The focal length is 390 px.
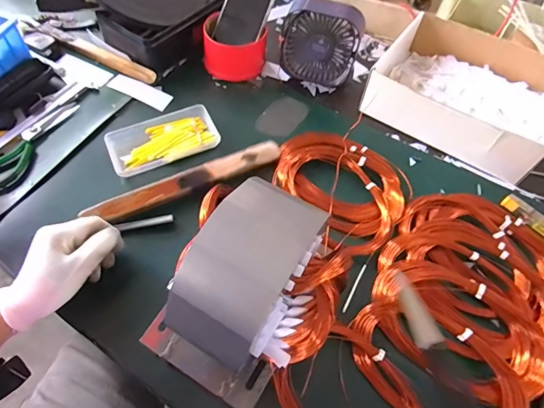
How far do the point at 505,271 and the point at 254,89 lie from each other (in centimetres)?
43.2

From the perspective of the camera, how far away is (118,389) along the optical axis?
1.875ft

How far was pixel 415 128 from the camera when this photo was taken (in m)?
0.584

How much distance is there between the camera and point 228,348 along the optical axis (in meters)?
0.280

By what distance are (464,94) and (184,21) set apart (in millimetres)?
442

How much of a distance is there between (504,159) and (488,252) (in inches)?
5.53

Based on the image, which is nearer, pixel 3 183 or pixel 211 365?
pixel 211 365

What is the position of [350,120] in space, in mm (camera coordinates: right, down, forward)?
(120, -130, 617)

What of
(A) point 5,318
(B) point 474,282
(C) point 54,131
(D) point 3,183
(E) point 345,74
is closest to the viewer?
(A) point 5,318

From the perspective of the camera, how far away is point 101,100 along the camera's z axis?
60.3 cm

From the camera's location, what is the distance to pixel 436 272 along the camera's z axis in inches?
18.13

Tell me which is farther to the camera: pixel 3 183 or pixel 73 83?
pixel 73 83

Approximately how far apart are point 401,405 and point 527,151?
34.4 cm

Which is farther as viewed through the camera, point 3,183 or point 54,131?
point 54,131

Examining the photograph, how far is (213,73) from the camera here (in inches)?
25.63

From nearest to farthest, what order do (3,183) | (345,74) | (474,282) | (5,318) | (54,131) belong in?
(5,318), (474,282), (3,183), (54,131), (345,74)

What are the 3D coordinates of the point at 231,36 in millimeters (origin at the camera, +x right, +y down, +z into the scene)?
(-68, -276, 636)

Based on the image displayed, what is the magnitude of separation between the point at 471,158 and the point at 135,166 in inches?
18.30

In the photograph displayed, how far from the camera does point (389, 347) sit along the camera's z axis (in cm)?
42.3

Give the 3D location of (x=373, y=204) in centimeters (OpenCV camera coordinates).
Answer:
(13.2, 0.0, 52.2)

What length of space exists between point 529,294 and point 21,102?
0.727 m

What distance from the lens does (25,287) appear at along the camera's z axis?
1.265 ft

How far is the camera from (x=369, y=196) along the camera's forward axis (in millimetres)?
531
